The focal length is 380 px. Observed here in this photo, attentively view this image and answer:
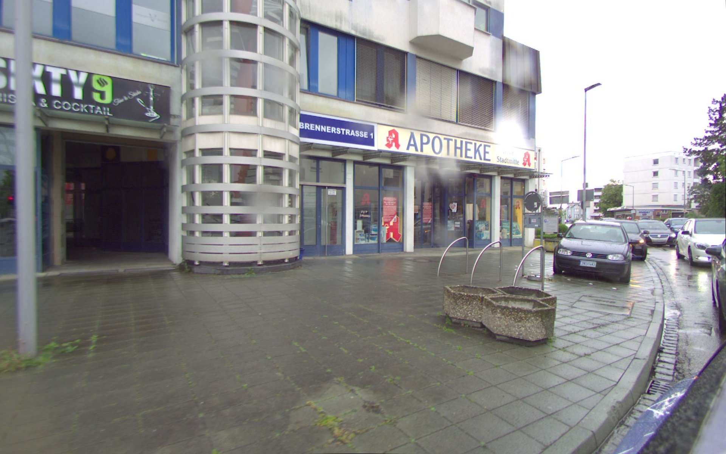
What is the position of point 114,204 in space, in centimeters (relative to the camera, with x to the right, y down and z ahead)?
(-1435, -103, 2205)

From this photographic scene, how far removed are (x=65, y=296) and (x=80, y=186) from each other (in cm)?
1136

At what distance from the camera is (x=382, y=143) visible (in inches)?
497

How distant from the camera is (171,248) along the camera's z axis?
10.5 meters

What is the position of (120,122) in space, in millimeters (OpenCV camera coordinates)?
(-5560, -2265, 8766)

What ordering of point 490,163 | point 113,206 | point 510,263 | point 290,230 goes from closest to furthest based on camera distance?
point 290,230
point 510,263
point 490,163
point 113,206

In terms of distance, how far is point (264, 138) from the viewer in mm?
8546

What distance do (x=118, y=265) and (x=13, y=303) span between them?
3.95m

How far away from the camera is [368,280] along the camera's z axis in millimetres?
7708

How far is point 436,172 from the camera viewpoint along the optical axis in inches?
629

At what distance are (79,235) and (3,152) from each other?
8.31 metres

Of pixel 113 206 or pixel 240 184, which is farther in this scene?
pixel 113 206

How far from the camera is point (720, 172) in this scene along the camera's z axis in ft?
141

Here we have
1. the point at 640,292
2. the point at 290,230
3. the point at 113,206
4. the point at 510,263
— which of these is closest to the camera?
the point at 640,292

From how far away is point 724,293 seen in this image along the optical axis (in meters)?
5.03

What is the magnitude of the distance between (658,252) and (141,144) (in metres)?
20.3

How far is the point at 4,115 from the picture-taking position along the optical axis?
304 inches

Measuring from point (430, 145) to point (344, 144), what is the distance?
3673 millimetres

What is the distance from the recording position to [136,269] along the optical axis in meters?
8.61

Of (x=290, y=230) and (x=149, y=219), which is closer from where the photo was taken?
(x=290, y=230)

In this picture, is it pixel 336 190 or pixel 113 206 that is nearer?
pixel 336 190

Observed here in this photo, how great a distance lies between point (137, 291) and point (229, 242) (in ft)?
7.30

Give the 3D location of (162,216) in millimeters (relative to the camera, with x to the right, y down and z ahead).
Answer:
(-6777, -184, 12961)
